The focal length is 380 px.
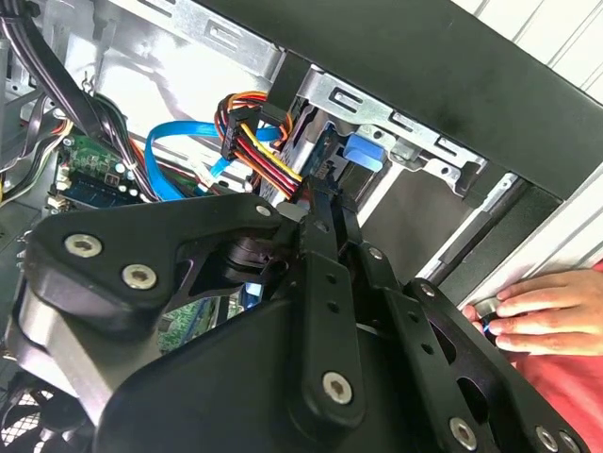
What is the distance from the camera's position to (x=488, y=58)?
4.92 inches

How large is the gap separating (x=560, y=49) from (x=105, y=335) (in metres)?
0.36

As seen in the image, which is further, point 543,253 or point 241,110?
point 543,253

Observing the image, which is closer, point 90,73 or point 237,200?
point 237,200

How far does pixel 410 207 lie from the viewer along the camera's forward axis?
254mm

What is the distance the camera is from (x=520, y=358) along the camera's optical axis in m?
0.42

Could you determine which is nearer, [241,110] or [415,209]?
[241,110]

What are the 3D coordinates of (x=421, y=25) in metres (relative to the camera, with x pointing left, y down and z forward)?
(-0.039, -0.064, 0.119)

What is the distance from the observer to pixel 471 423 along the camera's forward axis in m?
0.07

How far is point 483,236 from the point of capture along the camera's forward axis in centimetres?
16.7

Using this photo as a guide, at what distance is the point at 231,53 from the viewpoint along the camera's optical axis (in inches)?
4.92

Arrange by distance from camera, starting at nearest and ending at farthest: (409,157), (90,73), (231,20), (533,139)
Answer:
(231,20)
(533,139)
(409,157)
(90,73)

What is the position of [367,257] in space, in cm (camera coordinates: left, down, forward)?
(-2.3, 1.1, 12.4)

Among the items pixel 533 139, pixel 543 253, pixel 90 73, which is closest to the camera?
pixel 533 139

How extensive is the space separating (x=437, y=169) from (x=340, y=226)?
57mm

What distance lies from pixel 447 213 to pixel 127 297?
0.18 metres

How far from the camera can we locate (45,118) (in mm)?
249

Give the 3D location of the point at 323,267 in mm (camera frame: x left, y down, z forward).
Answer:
(-6, 11, 95)

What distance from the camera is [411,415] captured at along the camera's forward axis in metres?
0.07

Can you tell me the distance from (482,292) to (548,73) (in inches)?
14.07

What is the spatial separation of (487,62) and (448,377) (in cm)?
10.4

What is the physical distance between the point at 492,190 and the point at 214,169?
17.2cm

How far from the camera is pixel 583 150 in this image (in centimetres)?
14.4
